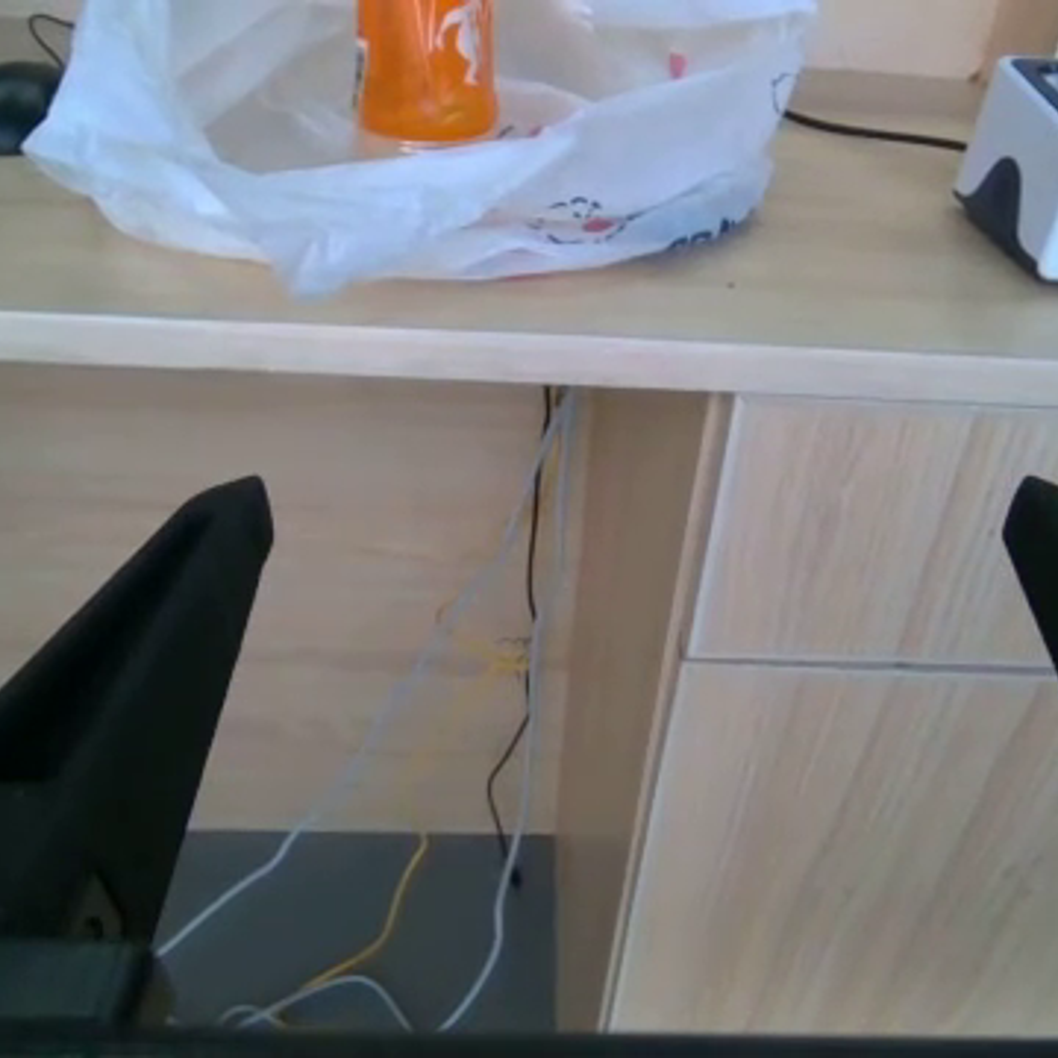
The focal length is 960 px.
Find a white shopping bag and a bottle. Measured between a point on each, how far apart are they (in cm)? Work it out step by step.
White shopping bag: at (480, 207), depth ≈ 30.3 cm
Bottle: at (430, 48), depth ≈ 42.6 cm
Gap across the image ≈ 12.1 cm
Depth gap = 42.6 − 30.3 = 12.3 cm
Straight-line distance = √(gap across the image² + depth gap²) = √(12.1² + 12.3²) = 17.3 cm
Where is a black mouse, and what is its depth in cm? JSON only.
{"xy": [4, 98], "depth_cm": 45.6}
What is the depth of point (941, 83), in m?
0.72
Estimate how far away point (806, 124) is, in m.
0.59
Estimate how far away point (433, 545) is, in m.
0.97
